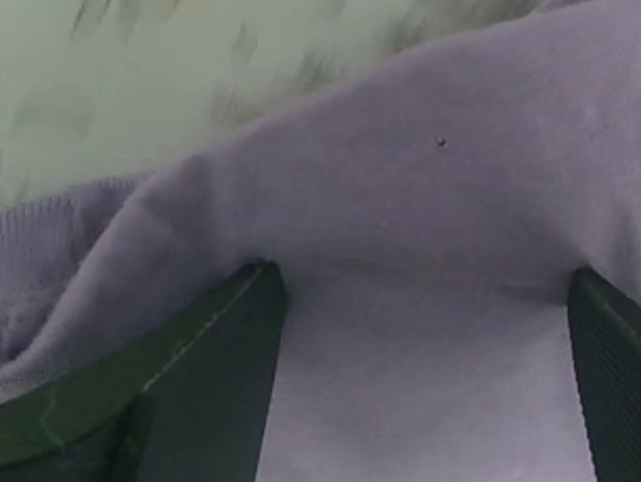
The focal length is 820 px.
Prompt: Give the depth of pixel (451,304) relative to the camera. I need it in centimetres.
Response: Close to 15.9 centimetres.

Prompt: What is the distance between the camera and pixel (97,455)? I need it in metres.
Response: Its depth is about 0.075 metres.

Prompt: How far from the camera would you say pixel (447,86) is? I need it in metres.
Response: Roughly 0.137 metres.

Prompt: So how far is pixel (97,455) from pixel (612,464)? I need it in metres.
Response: I'd say 0.070 metres.

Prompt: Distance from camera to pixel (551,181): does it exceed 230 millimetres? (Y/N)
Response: N

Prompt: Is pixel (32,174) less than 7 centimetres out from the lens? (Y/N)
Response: N

